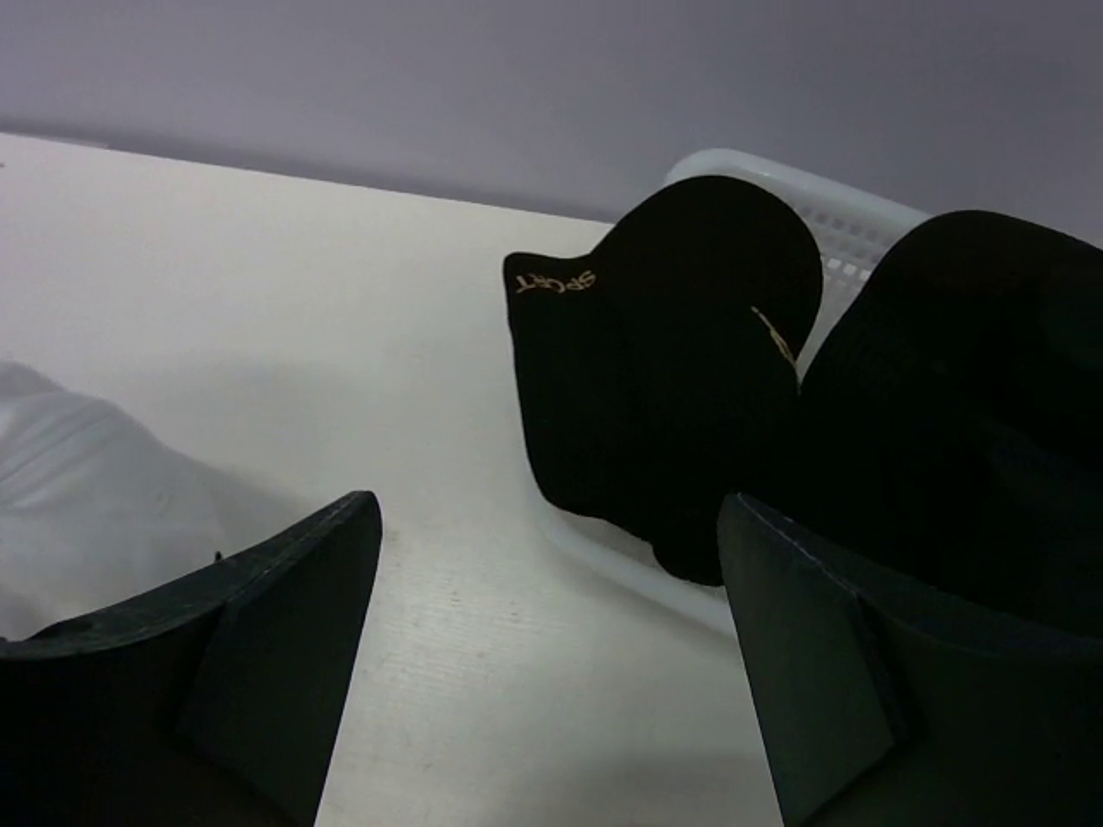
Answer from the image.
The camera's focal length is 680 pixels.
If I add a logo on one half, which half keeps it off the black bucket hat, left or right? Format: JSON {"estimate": "left"}
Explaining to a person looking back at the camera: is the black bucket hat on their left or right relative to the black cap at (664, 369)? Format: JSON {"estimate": "left"}
